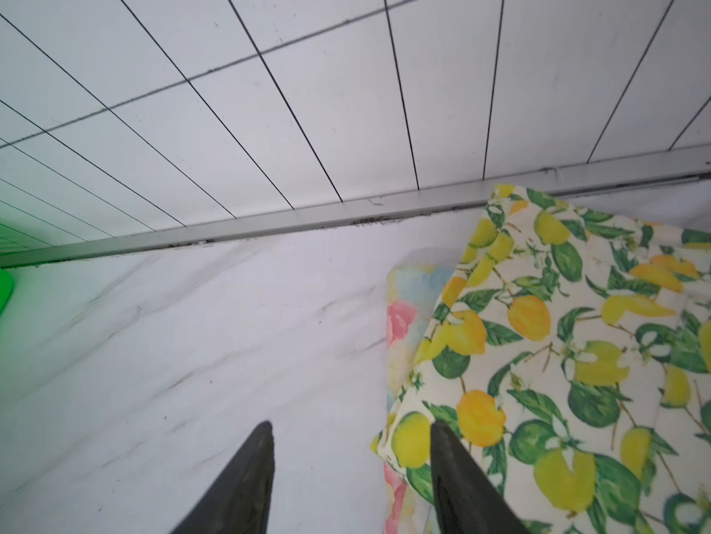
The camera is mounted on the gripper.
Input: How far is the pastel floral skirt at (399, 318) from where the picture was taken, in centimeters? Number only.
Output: 21.2
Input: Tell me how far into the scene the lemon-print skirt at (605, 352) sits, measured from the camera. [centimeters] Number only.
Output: 15.2
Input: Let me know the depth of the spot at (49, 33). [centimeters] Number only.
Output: 17.6
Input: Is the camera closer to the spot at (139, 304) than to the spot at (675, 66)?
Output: No.
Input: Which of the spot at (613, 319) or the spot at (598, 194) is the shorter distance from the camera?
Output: spot at (613, 319)
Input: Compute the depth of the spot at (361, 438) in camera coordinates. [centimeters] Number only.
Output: 21.1
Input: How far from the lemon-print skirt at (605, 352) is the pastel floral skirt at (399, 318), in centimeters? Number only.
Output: 11.3
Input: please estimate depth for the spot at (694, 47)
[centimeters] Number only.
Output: 16.8
